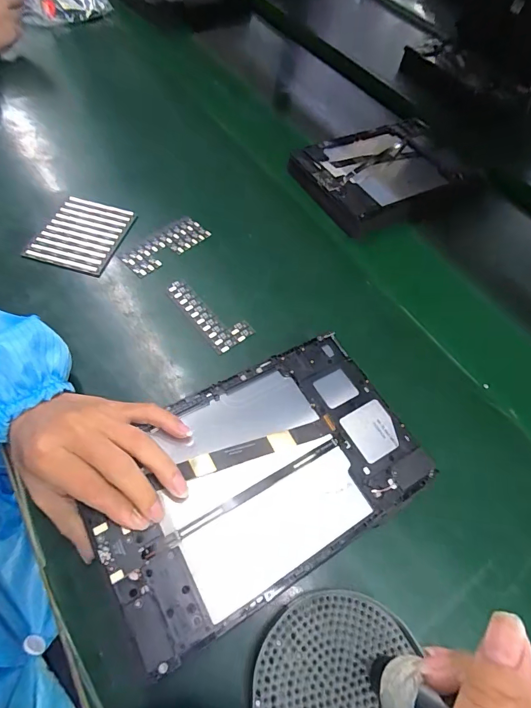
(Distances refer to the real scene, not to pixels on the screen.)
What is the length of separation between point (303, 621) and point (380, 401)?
0.564ft

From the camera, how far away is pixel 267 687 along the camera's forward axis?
24.3cm

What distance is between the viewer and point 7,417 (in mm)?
276

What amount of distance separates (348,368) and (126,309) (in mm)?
234

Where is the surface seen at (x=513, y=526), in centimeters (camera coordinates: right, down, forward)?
(19.8, 13.8, 30.8)

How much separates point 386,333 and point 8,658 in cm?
43.7

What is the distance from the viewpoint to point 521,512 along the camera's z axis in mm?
314

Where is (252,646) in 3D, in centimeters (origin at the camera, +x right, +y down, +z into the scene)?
(-0.8, 19.3, 25.4)

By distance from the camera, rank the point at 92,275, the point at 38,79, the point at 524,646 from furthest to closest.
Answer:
1. the point at 38,79
2. the point at 92,275
3. the point at 524,646

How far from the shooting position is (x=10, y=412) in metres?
0.276

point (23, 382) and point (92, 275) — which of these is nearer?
point (23, 382)

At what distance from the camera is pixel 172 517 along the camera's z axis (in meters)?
0.268

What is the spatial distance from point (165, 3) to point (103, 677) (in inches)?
40.89

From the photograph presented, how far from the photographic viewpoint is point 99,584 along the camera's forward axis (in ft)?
0.869

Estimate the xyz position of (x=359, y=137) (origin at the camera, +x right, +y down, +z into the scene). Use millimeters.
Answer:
(137, -314, 553)

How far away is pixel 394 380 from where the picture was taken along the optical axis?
1.213 ft

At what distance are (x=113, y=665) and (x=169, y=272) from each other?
1.089 ft

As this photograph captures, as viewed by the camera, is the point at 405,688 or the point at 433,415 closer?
the point at 405,688

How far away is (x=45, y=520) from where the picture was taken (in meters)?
0.273

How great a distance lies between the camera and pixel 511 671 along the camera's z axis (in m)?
0.139

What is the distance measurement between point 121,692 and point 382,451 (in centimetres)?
23.8

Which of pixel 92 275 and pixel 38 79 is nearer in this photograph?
pixel 92 275

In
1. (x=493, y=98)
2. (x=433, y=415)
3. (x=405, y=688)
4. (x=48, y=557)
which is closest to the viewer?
(x=405, y=688)
